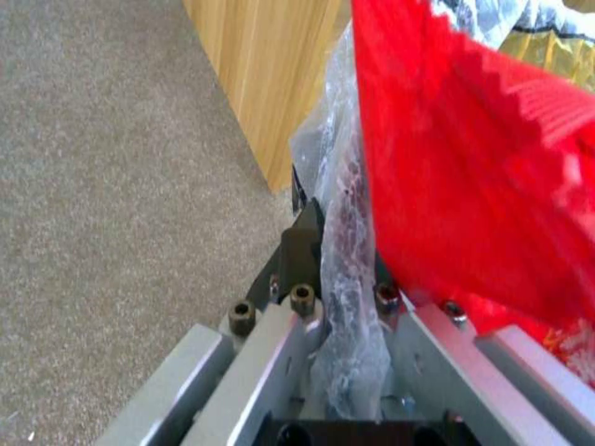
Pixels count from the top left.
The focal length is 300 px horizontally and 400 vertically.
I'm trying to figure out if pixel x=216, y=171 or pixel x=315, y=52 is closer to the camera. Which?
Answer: pixel x=315, y=52
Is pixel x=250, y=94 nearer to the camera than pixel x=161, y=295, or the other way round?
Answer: pixel x=161, y=295
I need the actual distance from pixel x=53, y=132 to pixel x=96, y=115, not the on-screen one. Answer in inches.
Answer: 2.2
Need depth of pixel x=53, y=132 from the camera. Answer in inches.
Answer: 15.7
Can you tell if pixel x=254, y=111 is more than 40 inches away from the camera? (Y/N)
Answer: N
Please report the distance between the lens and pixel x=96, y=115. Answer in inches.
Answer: 17.0
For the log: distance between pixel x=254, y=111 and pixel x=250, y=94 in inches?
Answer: 0.8
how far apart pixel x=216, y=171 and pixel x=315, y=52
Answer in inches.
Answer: 8.2
